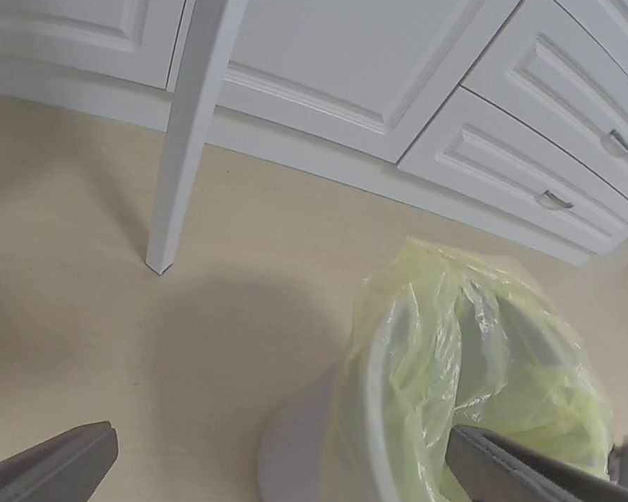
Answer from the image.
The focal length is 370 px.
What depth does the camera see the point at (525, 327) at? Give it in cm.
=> 24.7
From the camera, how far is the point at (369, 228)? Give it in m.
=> 0.642
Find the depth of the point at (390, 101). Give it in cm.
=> 53.5
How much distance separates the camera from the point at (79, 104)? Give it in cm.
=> 48.6
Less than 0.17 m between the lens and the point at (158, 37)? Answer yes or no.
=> No
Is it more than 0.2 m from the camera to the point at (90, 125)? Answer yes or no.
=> Yes
